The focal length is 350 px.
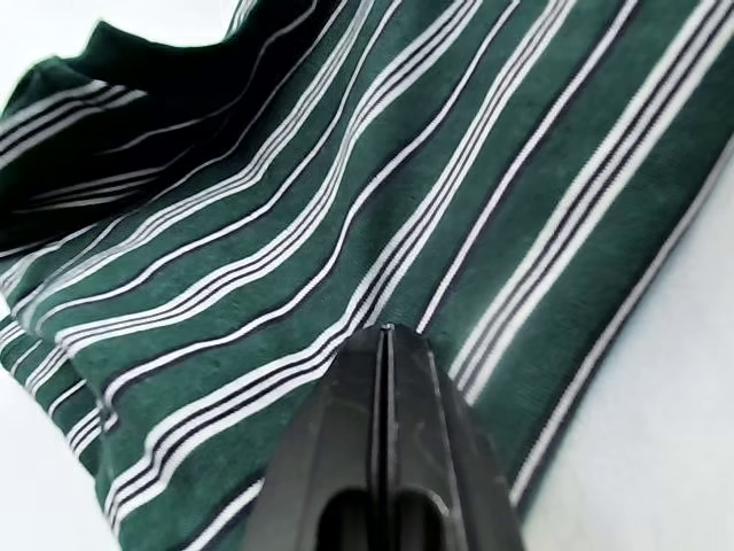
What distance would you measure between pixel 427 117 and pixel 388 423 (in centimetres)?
9.9

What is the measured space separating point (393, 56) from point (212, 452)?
0.144 metres

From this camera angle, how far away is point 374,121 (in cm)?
12.3

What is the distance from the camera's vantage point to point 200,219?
0.149m

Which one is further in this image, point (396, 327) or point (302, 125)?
point (302, 125)

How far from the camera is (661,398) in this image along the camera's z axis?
0.092 metres

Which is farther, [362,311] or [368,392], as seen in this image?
[362,311]

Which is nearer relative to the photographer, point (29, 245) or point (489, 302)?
point (489, 302)

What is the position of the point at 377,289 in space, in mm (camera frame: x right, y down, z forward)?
(1, -3, 109)

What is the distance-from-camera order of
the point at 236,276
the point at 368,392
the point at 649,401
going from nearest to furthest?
the point at 368,392, the point at 649,401, the point at 236,276

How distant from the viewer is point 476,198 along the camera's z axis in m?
0.101

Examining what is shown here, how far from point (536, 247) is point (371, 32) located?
0.118 metres

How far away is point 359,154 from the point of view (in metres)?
0.122

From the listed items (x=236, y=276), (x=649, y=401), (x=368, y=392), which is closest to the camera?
(x=368, y=392)

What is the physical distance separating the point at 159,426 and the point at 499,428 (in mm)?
95

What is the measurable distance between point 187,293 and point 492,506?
12.2cm

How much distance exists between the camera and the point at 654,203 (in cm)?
9.5

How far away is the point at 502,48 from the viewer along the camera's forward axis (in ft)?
0.344

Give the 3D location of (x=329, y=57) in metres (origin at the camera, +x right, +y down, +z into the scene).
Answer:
(-0.020, -0.106, 0.152)

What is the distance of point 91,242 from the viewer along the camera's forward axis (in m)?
0.164

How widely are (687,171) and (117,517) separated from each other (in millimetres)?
184

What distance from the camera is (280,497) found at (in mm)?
54

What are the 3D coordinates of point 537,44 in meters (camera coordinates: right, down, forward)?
(0.047, -0.074, 0.100)
